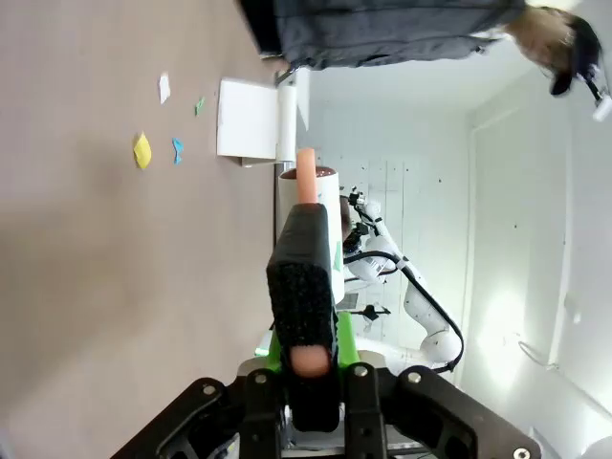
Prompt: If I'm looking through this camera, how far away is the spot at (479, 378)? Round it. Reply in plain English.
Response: Around 11ft.

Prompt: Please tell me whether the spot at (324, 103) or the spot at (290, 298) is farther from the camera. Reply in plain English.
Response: The spot at (324, 103) is the farther one.

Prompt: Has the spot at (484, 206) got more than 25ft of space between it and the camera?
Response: no

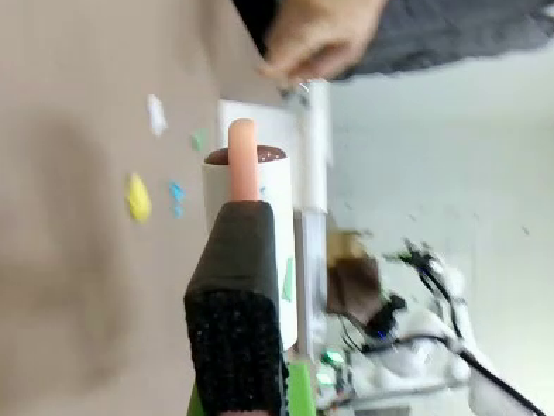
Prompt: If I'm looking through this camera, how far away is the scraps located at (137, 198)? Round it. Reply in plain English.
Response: Around 1ft.

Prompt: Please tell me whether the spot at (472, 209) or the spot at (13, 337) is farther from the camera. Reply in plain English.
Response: The spot at (472, 209) is the farther one.

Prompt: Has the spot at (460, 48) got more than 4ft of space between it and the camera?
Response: no

